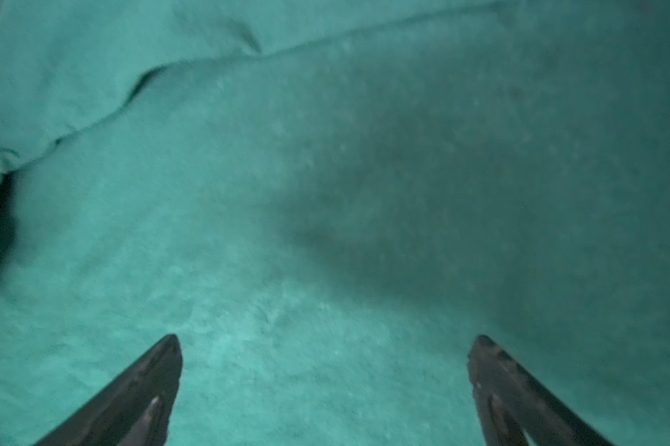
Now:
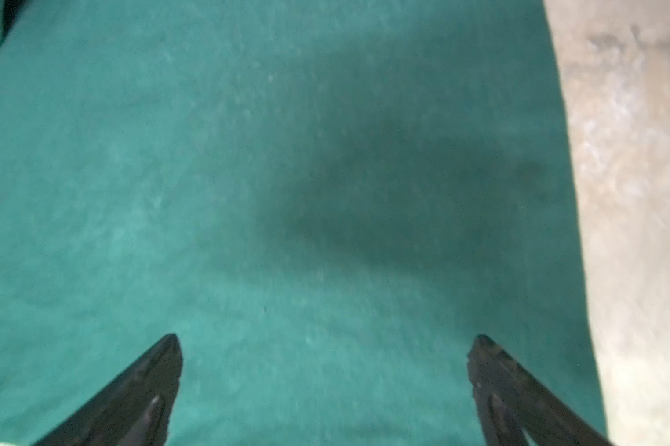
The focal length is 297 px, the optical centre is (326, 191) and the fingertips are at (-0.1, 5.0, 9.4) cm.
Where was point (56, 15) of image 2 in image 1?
[188, 91]
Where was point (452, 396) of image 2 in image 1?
out of view
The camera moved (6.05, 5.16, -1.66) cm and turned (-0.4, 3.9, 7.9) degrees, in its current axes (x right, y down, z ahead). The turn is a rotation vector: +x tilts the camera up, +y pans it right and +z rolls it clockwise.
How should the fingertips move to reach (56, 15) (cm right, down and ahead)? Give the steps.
In image 1: (188, 91)
Lens distortion: small
Without the rotation = (188, 91) rotated by (0.4, -3.9, -7.9) degrees = (149, 107)
Shift in x = 149 − 56 = 93 px
Pixels from centre = 149 − 326 = -177 px
Depth = (focal length × move right − pixels from centre × move ahead) / shift = (297 × 6.05 − (-177) × (-1.66)) / 93 = (1796.85 − 293.82) / 93 = 1503.03 / 93 = 16.2 cm
Right of the camera ≈ -14.8 cm
Down from the camera ≈ -9.0 cm
From the fingertips = (right, down, depth) − fingertips = (-14.8, -9.0, 16.2) − (-0.1, 5.0, 9.4) = (-14.7, -14.0, 6.8) cm
Between the fingers? no
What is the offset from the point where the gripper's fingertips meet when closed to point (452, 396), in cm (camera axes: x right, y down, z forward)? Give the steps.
In image 1: out of view, so can't triangulate
Estimated depth ≈ 12.5 cm
Right of the camera ≈ 5.3 cm
Down from the camera ≈ 8.1 cm
From the fingertips = (right, down, depth) − fingertips = (5.3, 8.1, 12.5) − (-0.1, 5.0, 9.4) = (5.4, 3.1, 3.1) cm
Between the fingers? no
